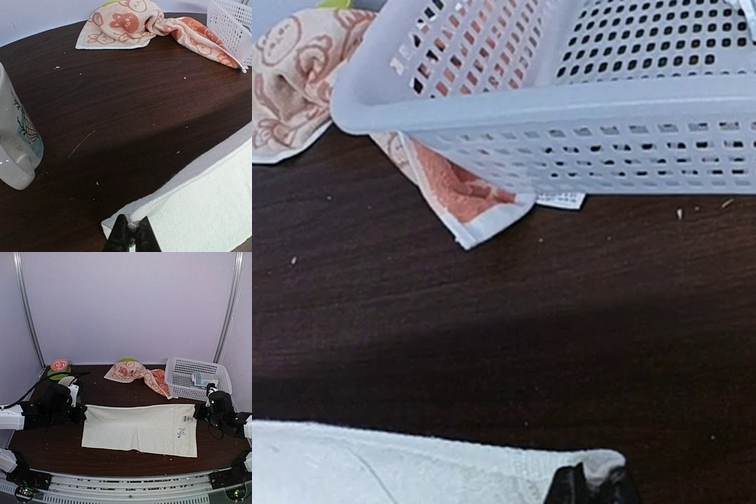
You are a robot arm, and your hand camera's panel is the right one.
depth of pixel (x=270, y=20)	0.522 meters
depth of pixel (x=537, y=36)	0.312 meters
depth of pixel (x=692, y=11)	0.287 meters
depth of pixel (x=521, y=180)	0.246 meters
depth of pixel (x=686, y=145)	0.170 meters
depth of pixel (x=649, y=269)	0.227 meters
